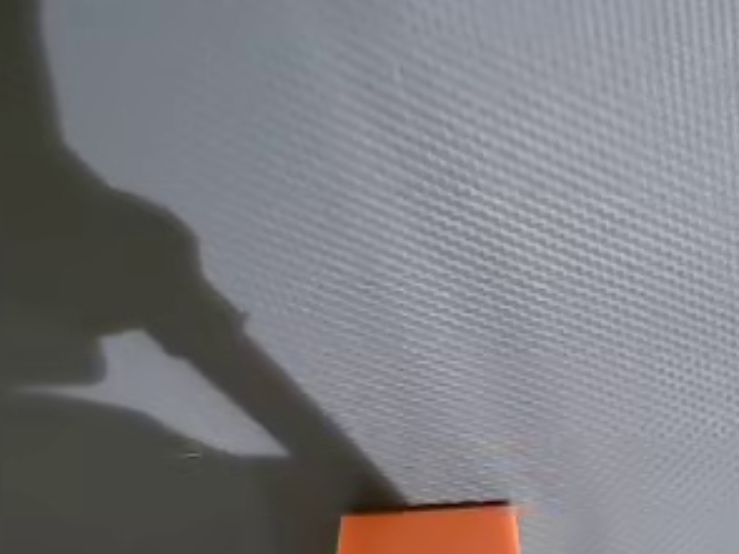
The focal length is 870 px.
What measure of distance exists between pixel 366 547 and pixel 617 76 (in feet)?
0.188

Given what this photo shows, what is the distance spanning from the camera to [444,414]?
0.098 m

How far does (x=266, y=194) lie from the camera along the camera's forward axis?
0.294ft

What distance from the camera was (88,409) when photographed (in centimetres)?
9.8

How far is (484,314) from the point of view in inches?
3.69

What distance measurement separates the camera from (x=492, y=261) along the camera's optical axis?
92 millimetres

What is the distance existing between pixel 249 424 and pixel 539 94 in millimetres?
48

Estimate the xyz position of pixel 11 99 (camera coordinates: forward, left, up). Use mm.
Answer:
(88, 34, 17)

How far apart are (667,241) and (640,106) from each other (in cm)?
1.4

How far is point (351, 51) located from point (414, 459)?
46 millimetres

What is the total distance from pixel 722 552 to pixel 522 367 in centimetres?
3.7

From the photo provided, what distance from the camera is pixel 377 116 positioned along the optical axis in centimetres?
8.7

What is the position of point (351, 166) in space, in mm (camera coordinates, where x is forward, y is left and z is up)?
(88, 2, 11)

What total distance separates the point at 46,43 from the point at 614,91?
0.054m

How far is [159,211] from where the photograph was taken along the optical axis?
0.297 ft

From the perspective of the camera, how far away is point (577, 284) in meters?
0.092

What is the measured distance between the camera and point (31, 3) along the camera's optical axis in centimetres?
8.5

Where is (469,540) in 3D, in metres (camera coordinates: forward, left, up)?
(0.097, -0.012, -0.030)
